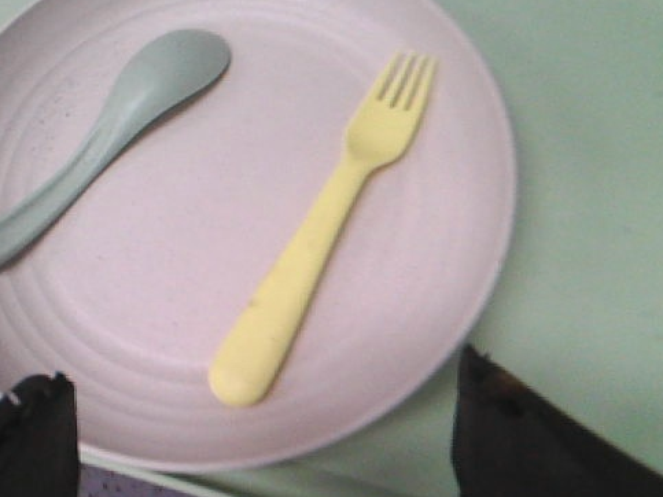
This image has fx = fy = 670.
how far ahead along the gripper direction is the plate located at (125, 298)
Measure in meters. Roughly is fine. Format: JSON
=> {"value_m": 0.14}
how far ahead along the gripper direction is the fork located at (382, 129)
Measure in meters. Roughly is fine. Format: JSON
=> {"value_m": 0.18}
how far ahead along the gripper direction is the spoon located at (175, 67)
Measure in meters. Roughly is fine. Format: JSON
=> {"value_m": 0.20}
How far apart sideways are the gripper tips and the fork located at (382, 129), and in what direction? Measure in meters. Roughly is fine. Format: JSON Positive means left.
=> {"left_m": -0.05}
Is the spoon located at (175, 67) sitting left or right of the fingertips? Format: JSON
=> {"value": "left"}
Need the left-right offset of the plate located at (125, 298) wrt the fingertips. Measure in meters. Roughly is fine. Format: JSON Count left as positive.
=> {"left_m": 0.05}
